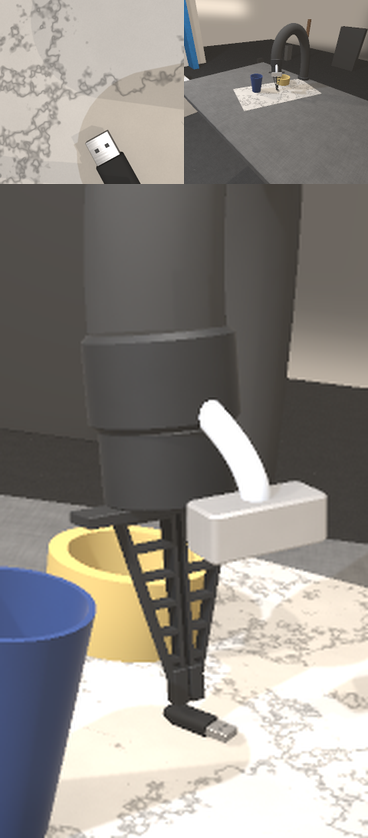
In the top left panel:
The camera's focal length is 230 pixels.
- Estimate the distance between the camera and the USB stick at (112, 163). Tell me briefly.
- 4.0 inches, roughly.
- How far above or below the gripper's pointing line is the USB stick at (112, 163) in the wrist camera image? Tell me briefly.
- Should be 0.4 inches up.
